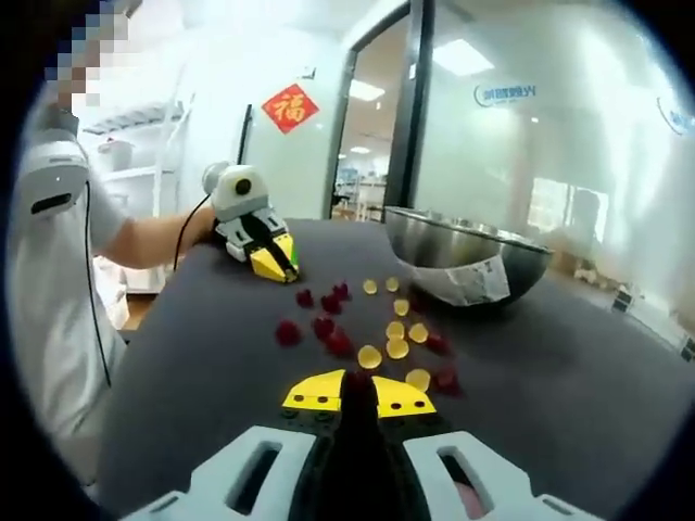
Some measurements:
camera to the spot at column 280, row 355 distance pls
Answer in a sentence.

Relative to the camera, the spot at column 280, row 355 sits at a depth of 13.1 cm.

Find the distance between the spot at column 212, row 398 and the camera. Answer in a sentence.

The estimated depth of the spot at column 212, row 398 from the camera is 8.5 cm.

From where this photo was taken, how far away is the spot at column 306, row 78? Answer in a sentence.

The spot at column 306, row 78 has a depth from the camera of 137.7 cm.

